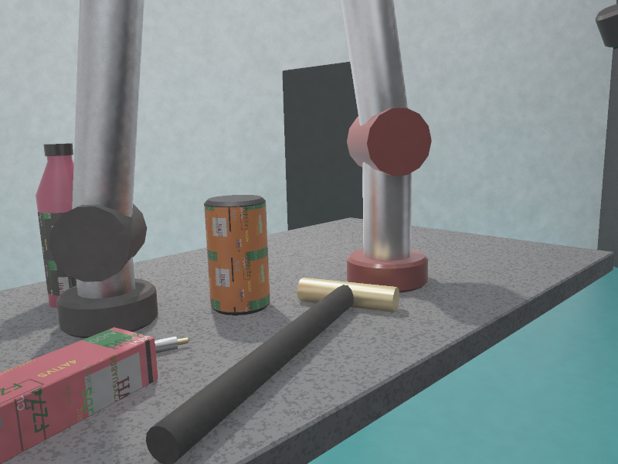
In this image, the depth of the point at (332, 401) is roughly 39.3 cm.
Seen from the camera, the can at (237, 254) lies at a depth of 56.2 cm.
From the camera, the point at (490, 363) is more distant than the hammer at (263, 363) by 193.7 cm.
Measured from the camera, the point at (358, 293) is 57.8 cm away.
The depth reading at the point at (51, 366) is 37.9 cm.
